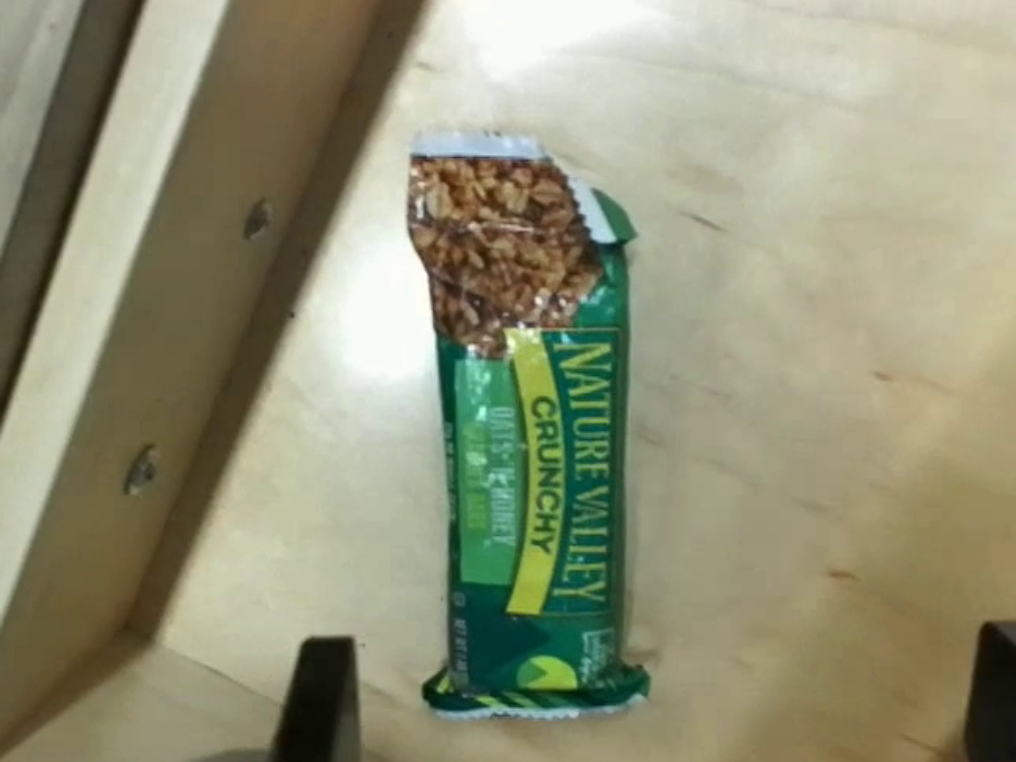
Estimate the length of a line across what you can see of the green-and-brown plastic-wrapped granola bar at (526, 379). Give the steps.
Actual size ≈ 13.3 cm
Endpoints: (519, 139), (537, 717)
Apparent size = √((537 − 519)² + (717 − 139)²) = 578 px
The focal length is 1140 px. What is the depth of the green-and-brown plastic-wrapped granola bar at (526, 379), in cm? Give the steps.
Depth = focal length × actual size ÷ apparent size = 1140 × 13.3 ÷ 578 = 26.2 cm
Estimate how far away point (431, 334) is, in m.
0.271
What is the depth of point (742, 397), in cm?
26.6
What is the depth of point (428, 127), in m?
0.257
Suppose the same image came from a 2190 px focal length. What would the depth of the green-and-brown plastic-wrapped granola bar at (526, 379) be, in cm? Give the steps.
Depth = focal length × actual size ÷ apparent size = 2190 × 13.3 ÷ 578 = 50.4 cm
